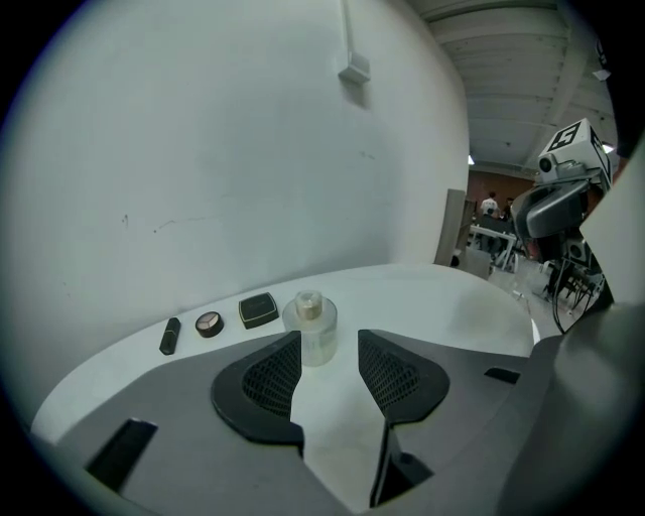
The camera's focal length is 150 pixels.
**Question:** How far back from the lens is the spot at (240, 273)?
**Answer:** 311 mm

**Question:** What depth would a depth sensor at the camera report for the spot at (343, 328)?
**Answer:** 243 mm

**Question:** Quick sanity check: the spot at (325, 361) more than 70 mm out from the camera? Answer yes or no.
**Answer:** Yes

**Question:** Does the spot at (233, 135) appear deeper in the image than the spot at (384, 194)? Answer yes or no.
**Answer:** No

